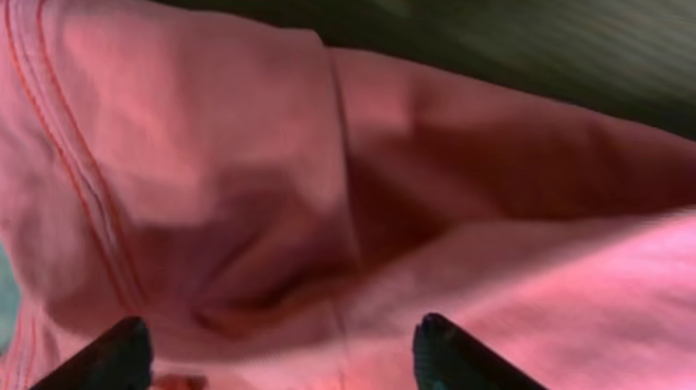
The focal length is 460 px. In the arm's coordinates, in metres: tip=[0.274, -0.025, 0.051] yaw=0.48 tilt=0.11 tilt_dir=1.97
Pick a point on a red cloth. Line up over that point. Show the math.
Red cloth: at (269, 190)
Going straight down, the gripper lands at: (279, 234)
Error right in the image: about -0.002 m
Error up in the image: about 0.015 m
Image right, in the arm's axes = (cos(yaw), sin(yaw)) = (cos(0.48), sin(0.48)) = (0.887, 0.462)
Image up, in the arm's axes = (-sin(yaw), cos(yaw)) = (-0.462, 0.887)
Move = error right * image right + error up * image up = -0.002 * (0.887, 0.462) + 0.015 * (-0.462, 0.887) = (-0.009, 0.012) m
Target = tip + move = (0.274, -0.025) + (-0.009, 0.012) = (0.265, -0.013) m
Length of the move = sqrt((-0.009)^2 + 0.012^2) = 0.015 m
Lined up already (within 0.02 m)? 0.015 < 0.02, so yes
